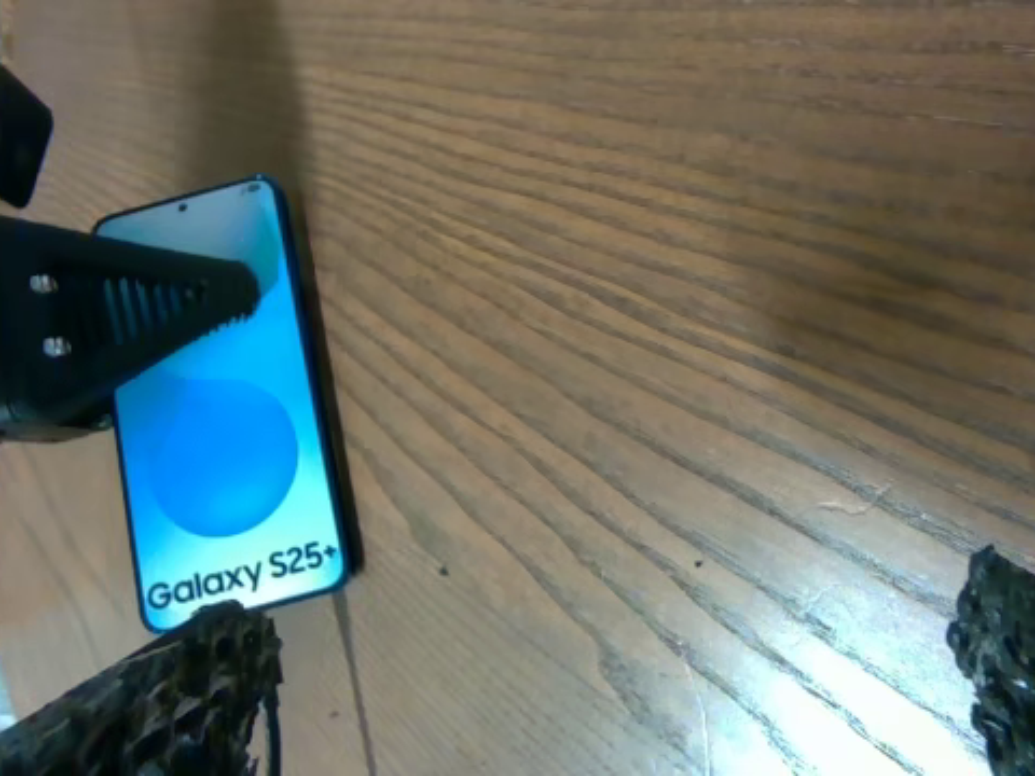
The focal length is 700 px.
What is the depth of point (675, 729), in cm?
15.9
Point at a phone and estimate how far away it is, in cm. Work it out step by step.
Pixel: (236, 503)
Edge pixels: (116, 419), (327, 385)
Size in pixels = sqrt((327 - 116)**2 + (419 - 385)**2) = 214 px
Actual size ~ 7.8 cm
Distance = focal length * actual size / size in pixels = 700 * 7.8 / 214 = 25.5 cm
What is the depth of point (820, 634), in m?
0.137
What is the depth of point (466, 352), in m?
0.206
